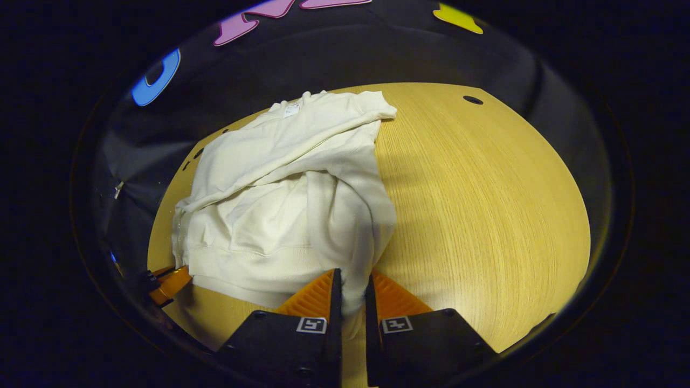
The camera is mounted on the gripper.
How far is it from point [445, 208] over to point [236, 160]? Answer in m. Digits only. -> 0.329
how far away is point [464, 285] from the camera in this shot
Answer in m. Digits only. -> 0.119
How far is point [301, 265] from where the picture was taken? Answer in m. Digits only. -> 0.155
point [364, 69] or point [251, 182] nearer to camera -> point [251, 182]
